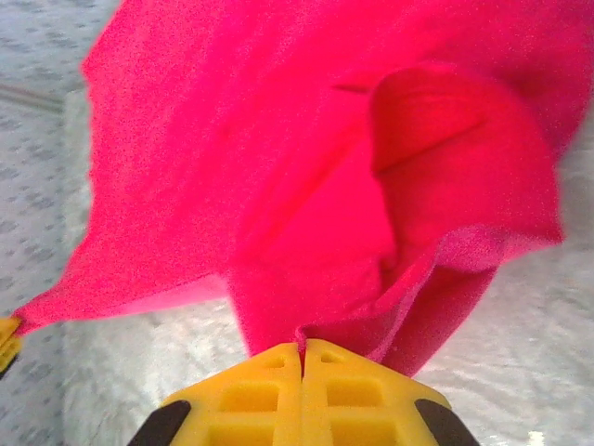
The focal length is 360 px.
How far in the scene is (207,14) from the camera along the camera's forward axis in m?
0.321

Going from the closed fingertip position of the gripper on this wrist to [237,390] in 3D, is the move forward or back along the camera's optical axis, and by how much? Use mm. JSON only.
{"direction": "back", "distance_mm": 22}

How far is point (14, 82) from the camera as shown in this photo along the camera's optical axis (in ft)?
2.543

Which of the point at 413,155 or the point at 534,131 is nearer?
the point at 534,131

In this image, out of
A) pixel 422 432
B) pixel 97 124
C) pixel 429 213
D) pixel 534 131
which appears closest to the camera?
pixel 422 432

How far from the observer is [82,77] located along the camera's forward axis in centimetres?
68.5

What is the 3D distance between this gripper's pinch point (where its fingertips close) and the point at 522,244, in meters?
0.104

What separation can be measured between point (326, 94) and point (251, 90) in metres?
0.083

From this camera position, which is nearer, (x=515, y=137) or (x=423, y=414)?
(x=423, y=414)

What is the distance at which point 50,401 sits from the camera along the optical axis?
2.263 feet

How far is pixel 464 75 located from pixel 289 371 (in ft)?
0.470

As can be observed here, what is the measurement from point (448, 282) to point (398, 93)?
9.2 centimetres

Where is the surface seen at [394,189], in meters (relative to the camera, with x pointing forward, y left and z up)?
(0.181, -0.048, 0.017)

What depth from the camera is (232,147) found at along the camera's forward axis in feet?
0.965

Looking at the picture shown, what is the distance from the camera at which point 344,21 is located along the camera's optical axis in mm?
215

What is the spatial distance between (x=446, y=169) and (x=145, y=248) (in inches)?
12.17

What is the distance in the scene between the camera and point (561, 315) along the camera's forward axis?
0.140 meters

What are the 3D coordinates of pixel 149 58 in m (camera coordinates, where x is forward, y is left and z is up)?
(0.406, 0.168, 0.187)

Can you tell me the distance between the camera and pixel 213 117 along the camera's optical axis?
310 mm

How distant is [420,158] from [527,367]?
0.100m

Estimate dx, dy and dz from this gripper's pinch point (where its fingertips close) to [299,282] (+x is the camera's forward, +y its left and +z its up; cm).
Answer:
(11.9, 0.0, 0.1)

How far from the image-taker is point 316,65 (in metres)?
0.236

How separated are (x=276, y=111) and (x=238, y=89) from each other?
0.157ft

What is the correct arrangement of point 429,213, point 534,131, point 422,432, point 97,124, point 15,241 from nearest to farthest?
point 422,432
point 534,131
point 429,213
point 97,124
point 15,241

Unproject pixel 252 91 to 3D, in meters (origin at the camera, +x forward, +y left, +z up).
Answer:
(0.276, 0.035, 0.101)

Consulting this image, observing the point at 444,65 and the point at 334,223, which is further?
the point at 334,223

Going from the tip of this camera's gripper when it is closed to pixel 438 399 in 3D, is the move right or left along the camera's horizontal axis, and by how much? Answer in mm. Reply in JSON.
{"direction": "right", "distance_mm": 24}
